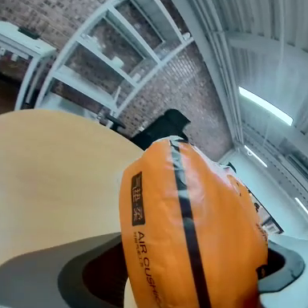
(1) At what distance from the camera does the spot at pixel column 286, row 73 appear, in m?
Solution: Looks like 1.028 m.
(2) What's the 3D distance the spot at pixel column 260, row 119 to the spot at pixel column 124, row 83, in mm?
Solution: roughly 3549 mm
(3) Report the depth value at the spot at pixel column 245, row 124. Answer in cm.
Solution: Close to 366.0 cm.
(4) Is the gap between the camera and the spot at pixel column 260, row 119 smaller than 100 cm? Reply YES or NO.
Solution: NO
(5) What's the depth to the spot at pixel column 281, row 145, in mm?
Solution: Looks like 2353 mm.
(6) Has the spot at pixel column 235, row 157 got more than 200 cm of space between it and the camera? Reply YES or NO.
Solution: YES
